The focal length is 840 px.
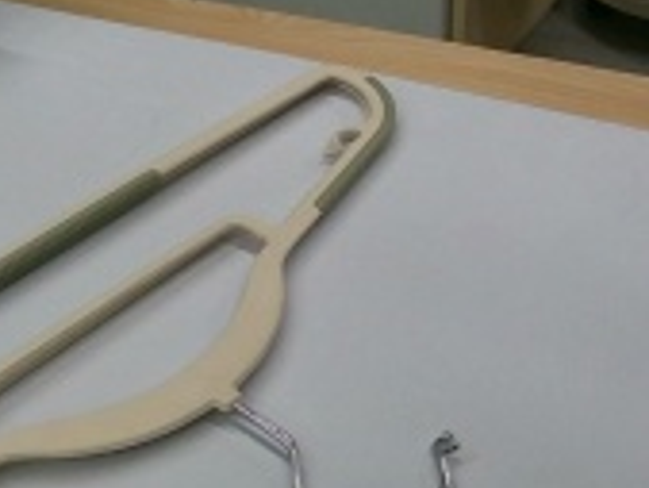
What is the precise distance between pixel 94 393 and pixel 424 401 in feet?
0.375

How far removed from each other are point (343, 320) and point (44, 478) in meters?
0.121

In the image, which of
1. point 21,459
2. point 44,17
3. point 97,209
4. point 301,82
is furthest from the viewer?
point 44,17

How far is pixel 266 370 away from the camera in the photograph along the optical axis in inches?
11.54

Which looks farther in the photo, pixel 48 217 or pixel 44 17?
pixel 44 17

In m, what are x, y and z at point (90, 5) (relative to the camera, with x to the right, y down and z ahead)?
(-0.180, -0.182, 0.634)

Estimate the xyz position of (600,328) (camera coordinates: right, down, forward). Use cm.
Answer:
(9.7, 3.0, 30.4)

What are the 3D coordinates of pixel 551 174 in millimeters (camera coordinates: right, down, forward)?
(99, -30, 384)

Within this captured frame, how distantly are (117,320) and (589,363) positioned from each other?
17.2 cm

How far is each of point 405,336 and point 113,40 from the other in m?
0.329

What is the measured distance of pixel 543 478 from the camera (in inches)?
9.96

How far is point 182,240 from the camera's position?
14.06 inches

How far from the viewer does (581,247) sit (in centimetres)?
34.2

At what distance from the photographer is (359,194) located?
0.379m

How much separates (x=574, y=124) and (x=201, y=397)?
0.238 m

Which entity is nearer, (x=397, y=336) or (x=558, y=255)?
(x=397, y=336)

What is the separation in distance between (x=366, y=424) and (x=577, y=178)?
6.64 inches

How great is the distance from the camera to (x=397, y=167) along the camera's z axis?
15.53 inches

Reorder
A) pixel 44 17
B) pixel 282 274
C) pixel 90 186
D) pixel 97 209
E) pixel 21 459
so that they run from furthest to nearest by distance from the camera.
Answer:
pixel 44 17, pixel 90 186, pixel 97 209, pixel 282 274, pixel 21 459

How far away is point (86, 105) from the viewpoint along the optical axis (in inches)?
18.19

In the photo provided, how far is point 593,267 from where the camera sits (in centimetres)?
33.1

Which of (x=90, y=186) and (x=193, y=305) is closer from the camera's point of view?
(x=193, y=305)

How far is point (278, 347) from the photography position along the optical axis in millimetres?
303
